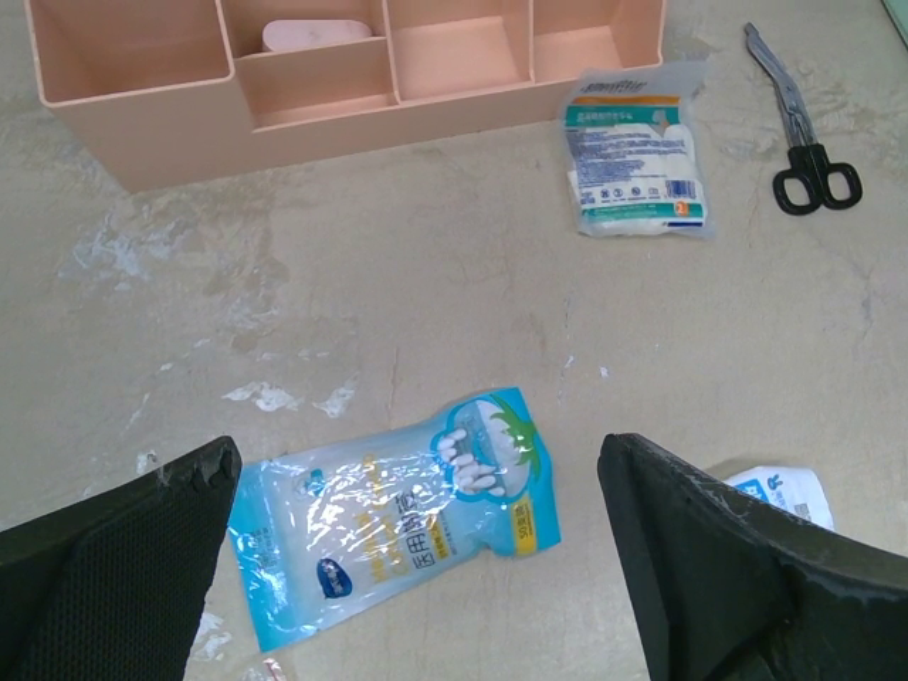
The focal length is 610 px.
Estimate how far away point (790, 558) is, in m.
0.076
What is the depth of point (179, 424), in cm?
33.0
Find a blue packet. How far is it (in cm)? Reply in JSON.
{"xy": [376, 510], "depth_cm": 31.9}
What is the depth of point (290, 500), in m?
0.321
